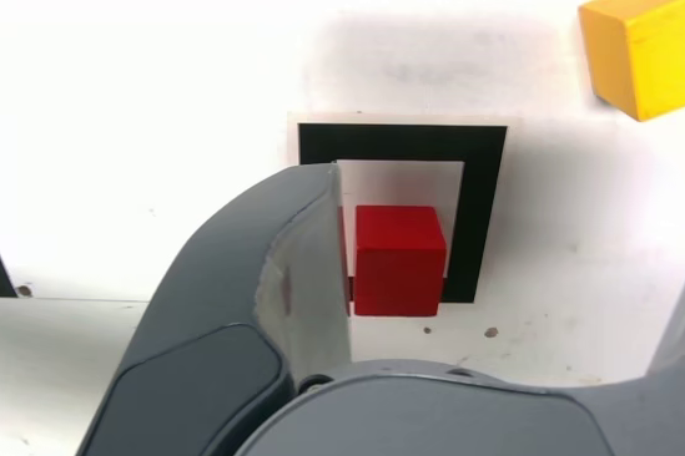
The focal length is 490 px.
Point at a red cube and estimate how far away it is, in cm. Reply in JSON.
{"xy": [399, 261], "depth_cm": 21.8}
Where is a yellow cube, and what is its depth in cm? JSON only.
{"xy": [669, 33], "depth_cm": 16.5}
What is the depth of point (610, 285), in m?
0.271
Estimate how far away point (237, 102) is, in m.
0.224
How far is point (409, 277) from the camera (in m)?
0.222
